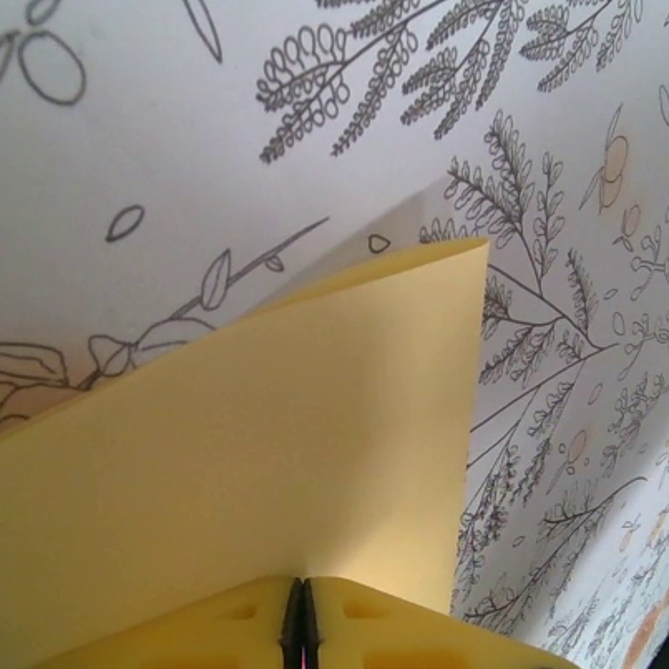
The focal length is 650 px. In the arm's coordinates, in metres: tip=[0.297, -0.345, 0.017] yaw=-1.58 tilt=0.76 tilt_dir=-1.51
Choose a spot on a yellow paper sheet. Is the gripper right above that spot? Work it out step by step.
Yellow paper sheet: at (294, 442)
Going straight down, the gripper lands at: (294, 599)
Offset right in the picture ≈ -0.001 m
Offset up in the picture ≈ 0.028 m
Picture right, in the arm's axes = (cos(yaw), sin(yaw)) = (cos(-1.58), sin(-1.58)) = (-0.009, -1.000)
Picture up, in the arm's axes = (-sin(yaw), cos(yaw)) = (1.000, -0.009)
Move = offset right × picture right + offset up × picture up = -0.001 × (-0.009, -1.000) + 0.028 × (1.000, -0.009) = (0.028, 0.001) m
Target = tip + move = (0.297, -0.345) + (0.028, 0.001) = (0.325, -0.344) m
Distance to move = √(0.028² + 0.001²) = 0.028 m
Lined up (within 0.02 m)? 0.028 ≥ 0.02, so no
